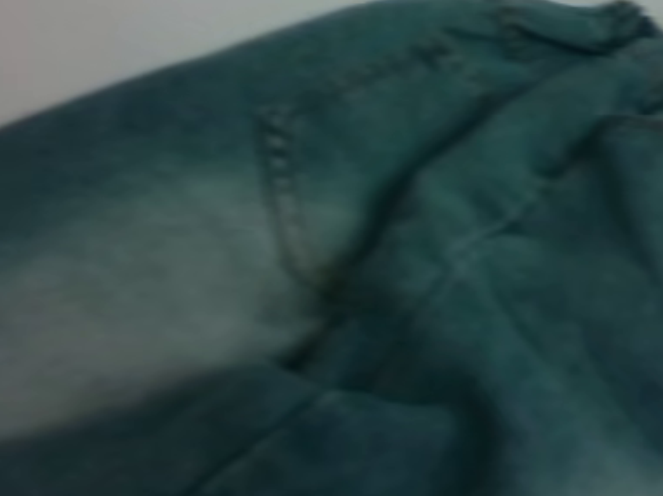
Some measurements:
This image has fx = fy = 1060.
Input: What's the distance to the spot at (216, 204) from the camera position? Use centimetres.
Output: ~33.2cm
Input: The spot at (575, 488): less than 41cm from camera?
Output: Yes
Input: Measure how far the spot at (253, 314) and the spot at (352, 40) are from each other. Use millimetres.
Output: ~134mm
